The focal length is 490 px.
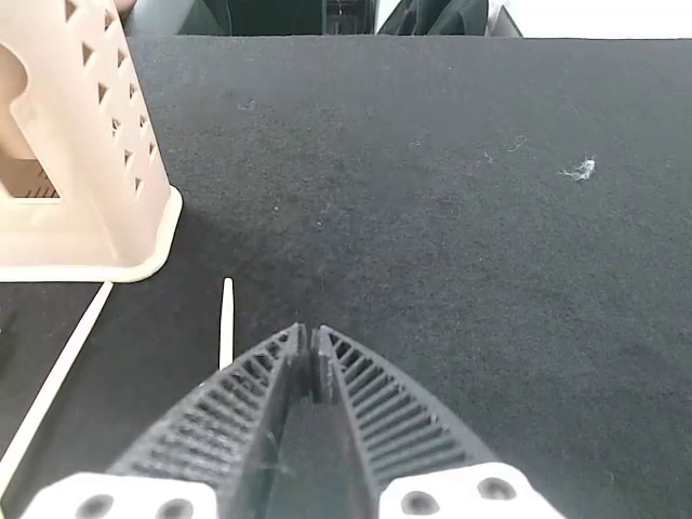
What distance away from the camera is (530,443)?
192mm

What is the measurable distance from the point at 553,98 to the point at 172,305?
10.52 inches

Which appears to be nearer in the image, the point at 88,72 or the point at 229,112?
the point at 88,72

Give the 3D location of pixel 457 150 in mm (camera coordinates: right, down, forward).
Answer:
(70, -60, 290)

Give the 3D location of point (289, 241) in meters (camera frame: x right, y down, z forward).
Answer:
(-0.026, -0.005, 0.251)

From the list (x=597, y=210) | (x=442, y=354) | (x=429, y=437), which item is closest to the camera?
(x=429, y=437)

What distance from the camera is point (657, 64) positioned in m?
0.349

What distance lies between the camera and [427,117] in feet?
1.013

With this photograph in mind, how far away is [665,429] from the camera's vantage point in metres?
0.194

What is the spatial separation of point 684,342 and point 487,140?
0.148 m

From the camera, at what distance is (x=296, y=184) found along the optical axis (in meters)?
0.275

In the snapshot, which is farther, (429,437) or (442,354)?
(442,354)

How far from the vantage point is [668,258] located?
9.52 inches

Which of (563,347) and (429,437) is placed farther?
(563,347)

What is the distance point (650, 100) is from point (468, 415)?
0.257m

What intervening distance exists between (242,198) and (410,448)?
7.94 inches

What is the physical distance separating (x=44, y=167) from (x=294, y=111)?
0.162m

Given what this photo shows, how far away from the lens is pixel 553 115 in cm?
31.1

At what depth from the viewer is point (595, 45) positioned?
36.5cm

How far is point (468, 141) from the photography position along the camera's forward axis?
295mm

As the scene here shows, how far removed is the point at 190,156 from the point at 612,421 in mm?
251

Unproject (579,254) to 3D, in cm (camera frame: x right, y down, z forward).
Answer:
(11.9, 0.1, 24.5)

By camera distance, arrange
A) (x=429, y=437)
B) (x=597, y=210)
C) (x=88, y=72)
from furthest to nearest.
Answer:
(x=597, y=210) > (x=88, y=72) > (x=429, y=437)
